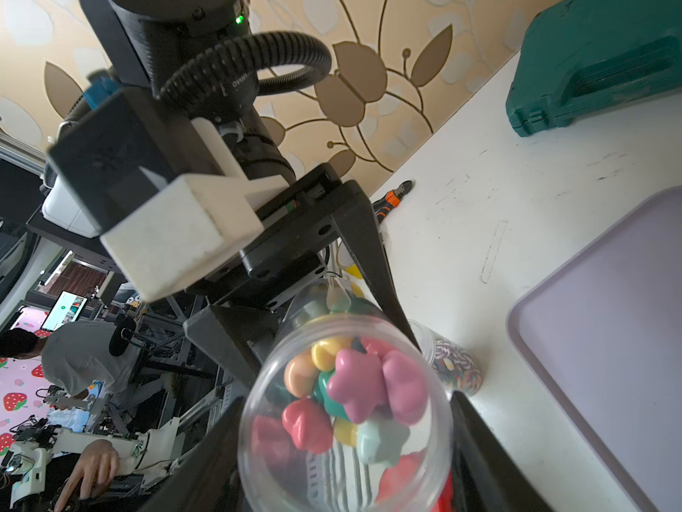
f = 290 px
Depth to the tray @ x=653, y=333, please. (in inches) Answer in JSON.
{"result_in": 10.0}
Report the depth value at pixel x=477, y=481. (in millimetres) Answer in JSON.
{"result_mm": 71}
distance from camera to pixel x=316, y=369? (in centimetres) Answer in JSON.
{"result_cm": 10.0}
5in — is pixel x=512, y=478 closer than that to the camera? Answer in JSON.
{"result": true}
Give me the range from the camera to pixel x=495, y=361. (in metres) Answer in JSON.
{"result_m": 0.340}
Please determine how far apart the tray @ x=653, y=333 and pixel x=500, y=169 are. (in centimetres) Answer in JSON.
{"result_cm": 26.5}
